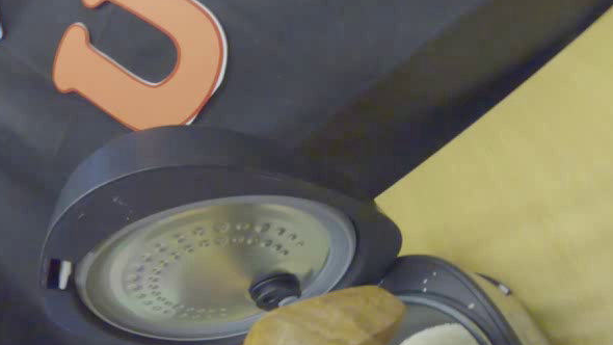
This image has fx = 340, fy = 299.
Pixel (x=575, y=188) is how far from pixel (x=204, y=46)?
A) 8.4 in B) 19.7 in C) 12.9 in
B) 19.7 in
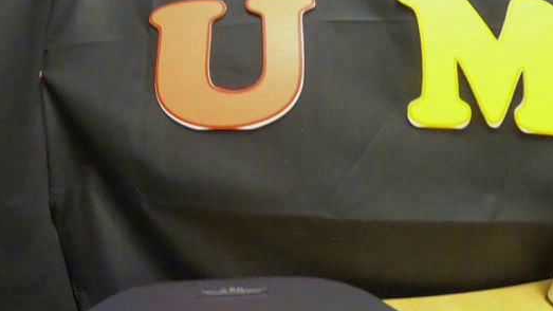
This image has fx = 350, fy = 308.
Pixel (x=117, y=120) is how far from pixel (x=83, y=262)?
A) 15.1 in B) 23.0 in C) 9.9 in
A) 15.1 in
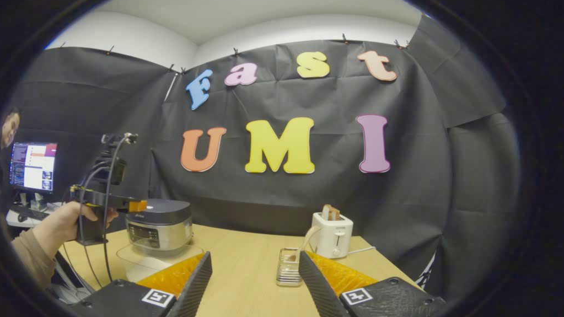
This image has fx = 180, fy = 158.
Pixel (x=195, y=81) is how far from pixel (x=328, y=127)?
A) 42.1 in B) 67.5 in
A) 42.1 in
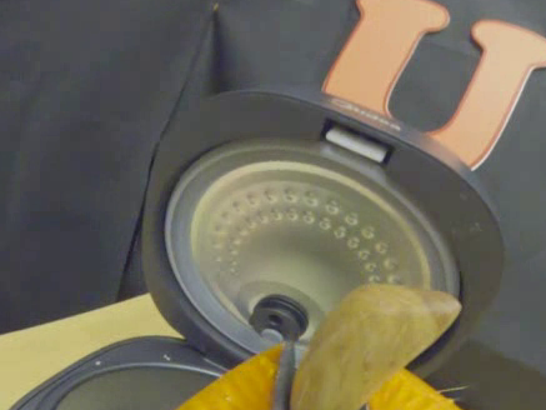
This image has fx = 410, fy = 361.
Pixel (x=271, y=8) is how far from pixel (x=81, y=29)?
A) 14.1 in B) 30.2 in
A) 14.1 in
